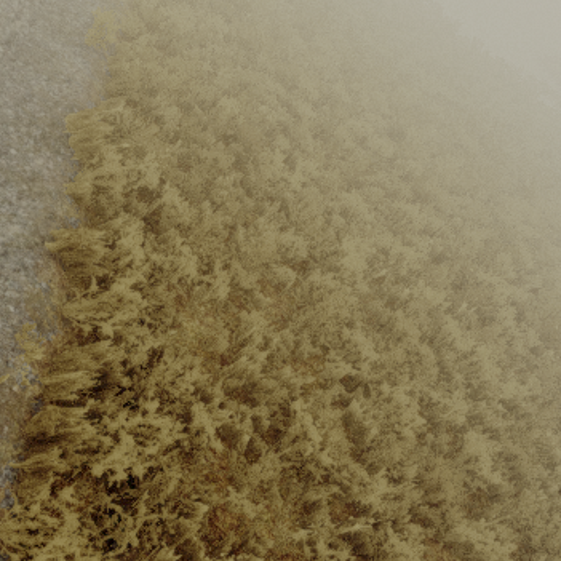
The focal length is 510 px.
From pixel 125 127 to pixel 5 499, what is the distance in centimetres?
476

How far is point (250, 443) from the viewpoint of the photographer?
17.0 ft

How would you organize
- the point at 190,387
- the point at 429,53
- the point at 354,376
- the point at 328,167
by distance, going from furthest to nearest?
the point at 429,53, the point at 328,167, the point at 354,376, the point at 190,387

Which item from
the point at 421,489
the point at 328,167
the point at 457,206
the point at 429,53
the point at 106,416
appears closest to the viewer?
the point at 106,416

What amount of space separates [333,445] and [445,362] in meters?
3.32

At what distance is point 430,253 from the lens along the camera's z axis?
1002 cm

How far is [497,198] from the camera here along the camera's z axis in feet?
44.5

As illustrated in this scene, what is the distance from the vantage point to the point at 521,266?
11.9 meters

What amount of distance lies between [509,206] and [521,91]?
1567cm

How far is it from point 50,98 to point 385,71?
11.3 m

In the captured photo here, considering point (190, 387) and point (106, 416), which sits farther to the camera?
point (190, 387)

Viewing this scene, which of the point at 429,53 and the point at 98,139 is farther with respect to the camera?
the point at 429,53

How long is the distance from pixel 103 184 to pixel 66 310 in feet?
4.95

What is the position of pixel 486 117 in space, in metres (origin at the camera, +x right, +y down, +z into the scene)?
(6.90, -5.66, 18.17)

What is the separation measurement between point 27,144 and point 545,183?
15.2 m

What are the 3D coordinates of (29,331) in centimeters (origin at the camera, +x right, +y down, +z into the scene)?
(-207, 42, 402)

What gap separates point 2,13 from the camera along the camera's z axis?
5.77 meters

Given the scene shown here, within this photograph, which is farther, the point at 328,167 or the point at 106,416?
the point at 328,167

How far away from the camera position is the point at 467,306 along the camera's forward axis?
9306 millimetres

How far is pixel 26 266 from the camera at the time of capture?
4.24 m

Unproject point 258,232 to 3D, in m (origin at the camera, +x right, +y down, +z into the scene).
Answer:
(-0.33, -0.67, 6.86)

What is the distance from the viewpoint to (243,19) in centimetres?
1147

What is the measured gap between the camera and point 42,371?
160 inches
